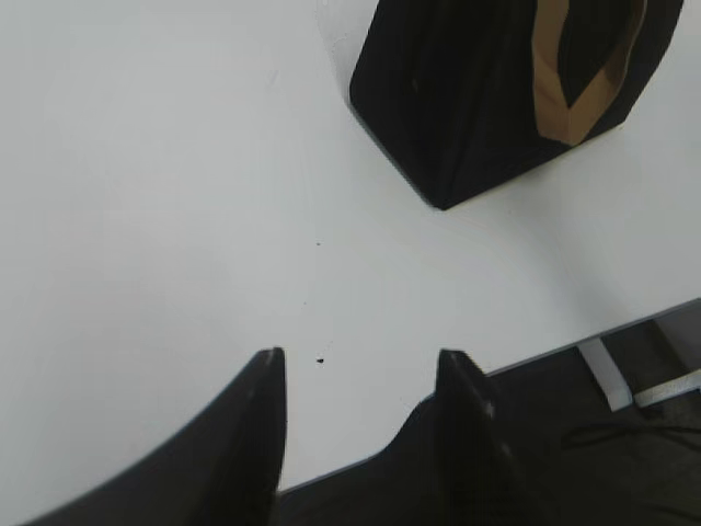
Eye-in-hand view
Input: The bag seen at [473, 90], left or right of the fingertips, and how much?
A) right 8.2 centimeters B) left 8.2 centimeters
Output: A)
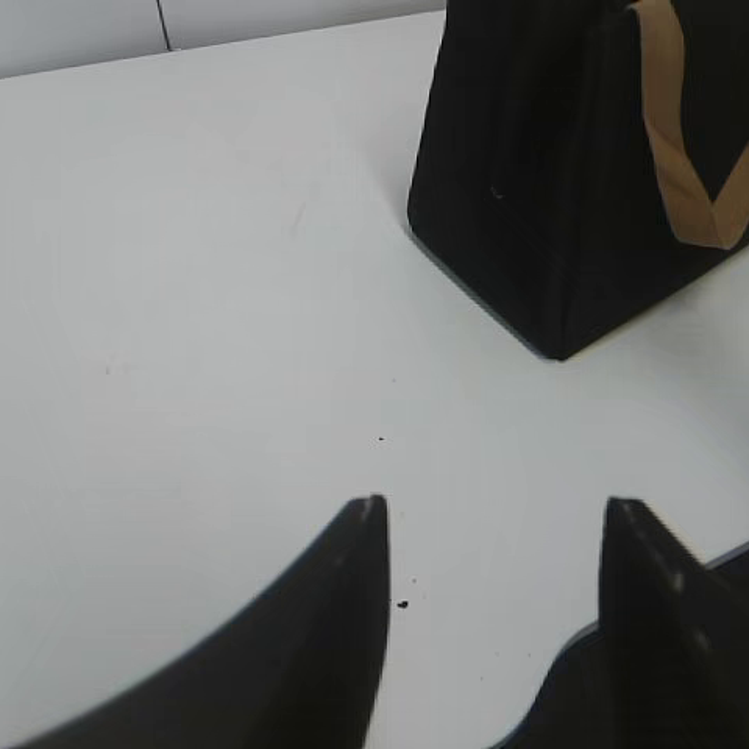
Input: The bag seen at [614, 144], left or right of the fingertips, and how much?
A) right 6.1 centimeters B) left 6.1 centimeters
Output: A)
